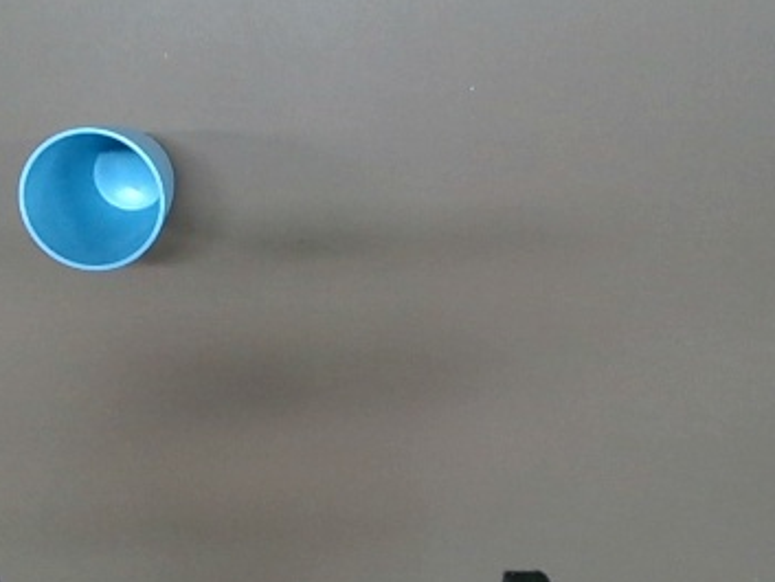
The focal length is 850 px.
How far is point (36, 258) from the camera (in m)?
0.576
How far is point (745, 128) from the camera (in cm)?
55.0
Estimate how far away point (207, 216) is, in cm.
56.8
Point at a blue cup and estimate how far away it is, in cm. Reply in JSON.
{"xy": [97, 183], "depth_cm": 55.2}
